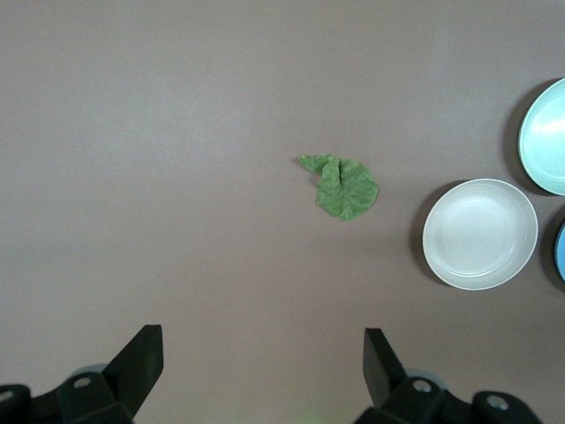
Operator: How far is the lettuce at [342, 185] away from the point at [314, 160]?
Robot: Around 0.066 m, point to point.
Operator: depth of the lettuce at [342, 185]
Robot: The depth is 0.596 m.
Operator: If I drew a straight line from the point at [450, 344] to the point at [71, 208], how long would it be?
Robot: roughly 0.754 m
Operator: In three-dimensional space, how far apart are the point at [538, 312] and the point at [229, 237]?
Robot: Around 0.596 m.
Operator: Work out how far the point at [229, 237] is from the camera's viewpoint.
Robot: Estimated at 0.622 m.
Operator: How far off is the point at [41, 26] from the point at [282, 27]?
Robot: My estimate is 0.399 m.
Operator: How far away does the point at [41, 26] sit from the point where this was shot?
Robot: I'd say 0.562 m.
Operator: how far away is the point at [538, 312] from the camera in this shot
Robot: I'd say 0.639 m.
